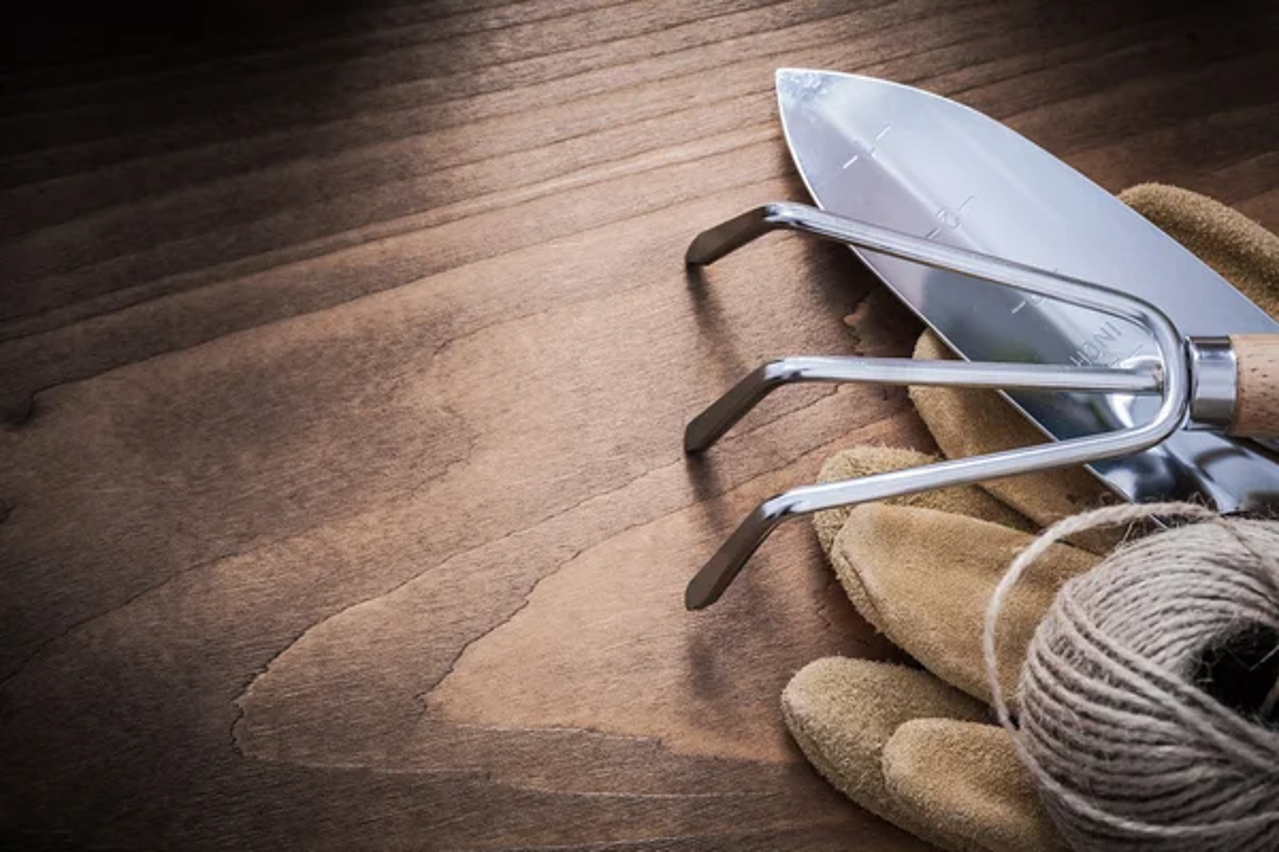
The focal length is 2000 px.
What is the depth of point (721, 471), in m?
0.467
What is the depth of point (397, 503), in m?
0.453
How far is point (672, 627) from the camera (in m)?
0.453
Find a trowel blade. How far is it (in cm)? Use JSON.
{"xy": [1026, 226], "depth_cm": 48.3}
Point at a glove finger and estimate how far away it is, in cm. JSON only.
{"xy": [947, 586], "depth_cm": 45.3}
